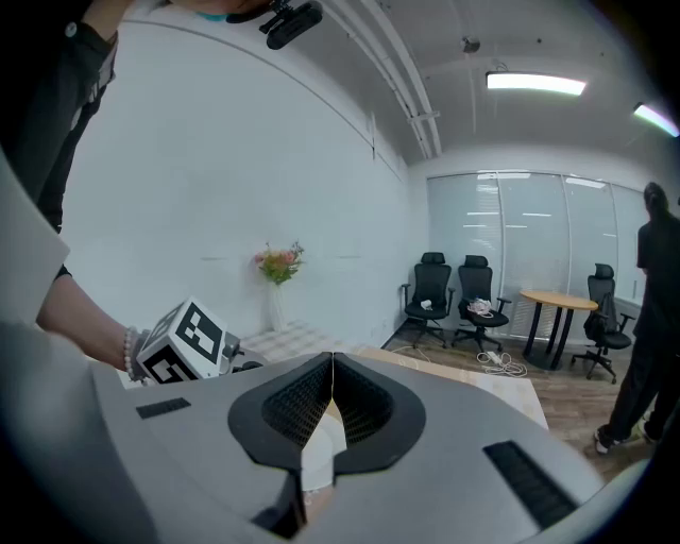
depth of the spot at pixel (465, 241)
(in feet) 6.4ft
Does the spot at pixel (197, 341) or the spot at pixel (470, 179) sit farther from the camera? The spot at pixel (470, 179)
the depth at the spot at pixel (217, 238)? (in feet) 1.6ft
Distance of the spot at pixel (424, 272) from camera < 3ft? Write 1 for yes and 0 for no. 0
